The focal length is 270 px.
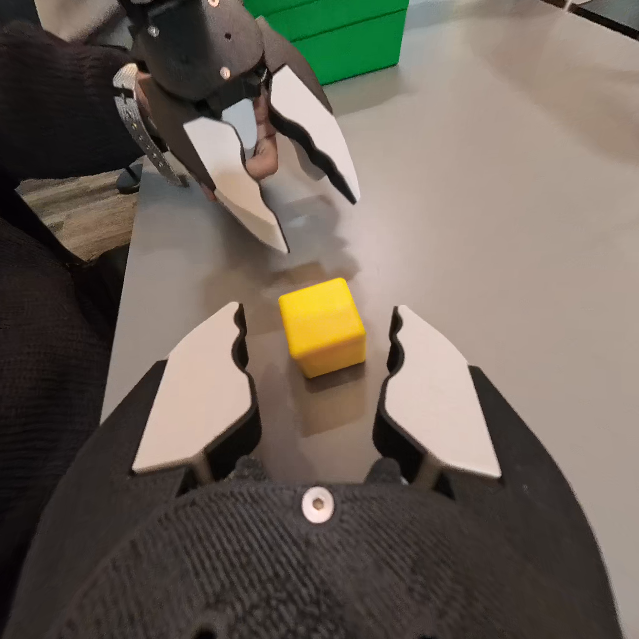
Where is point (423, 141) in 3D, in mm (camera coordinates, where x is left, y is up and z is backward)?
(-105, 179, -271)

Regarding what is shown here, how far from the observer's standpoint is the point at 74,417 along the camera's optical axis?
0.20 metres

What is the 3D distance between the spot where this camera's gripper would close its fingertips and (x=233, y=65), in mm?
154

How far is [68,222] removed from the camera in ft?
5.03

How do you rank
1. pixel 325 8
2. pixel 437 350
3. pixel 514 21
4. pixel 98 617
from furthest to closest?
1. pixel 514 21
2. pixel 325 8
3. pixel 437 350
4. pixel 98 617

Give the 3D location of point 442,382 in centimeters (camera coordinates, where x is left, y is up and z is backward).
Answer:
(-3.8, -2.0, -8.3)

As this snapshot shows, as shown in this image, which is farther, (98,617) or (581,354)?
(581,354)

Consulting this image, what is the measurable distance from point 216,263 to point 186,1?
0.16 metres

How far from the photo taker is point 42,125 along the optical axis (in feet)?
0.79

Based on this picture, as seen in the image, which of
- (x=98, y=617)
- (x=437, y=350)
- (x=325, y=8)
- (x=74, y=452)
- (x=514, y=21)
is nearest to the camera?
(x=98, y=617)

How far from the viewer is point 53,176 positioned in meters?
0.28

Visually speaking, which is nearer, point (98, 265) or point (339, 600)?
point (339, 600)

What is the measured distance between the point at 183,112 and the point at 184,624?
0.21 metres

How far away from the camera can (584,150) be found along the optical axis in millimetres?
232

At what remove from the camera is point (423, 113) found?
0.29m

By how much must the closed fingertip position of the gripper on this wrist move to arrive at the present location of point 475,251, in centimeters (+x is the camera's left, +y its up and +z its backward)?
(-11.7, 4.4, -5.5)

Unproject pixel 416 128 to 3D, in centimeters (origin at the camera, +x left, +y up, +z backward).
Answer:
(-10.2, 20.2, -28.3)

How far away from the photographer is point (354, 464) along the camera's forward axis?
0.15 m

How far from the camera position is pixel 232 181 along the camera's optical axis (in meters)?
0.16

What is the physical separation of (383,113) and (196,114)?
23.5 centimetres

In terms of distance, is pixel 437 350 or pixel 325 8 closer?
pixel 437 350

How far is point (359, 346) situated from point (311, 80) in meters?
0.17

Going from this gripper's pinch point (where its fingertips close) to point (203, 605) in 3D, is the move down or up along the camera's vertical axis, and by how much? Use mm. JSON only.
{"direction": "down", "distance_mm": 49}

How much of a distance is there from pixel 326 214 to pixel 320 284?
116 mm

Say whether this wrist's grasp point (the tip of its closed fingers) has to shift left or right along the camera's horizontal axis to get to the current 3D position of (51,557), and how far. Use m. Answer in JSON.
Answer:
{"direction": "left", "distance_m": 0.046}

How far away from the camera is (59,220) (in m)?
1.56

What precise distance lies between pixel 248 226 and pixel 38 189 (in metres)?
2.55
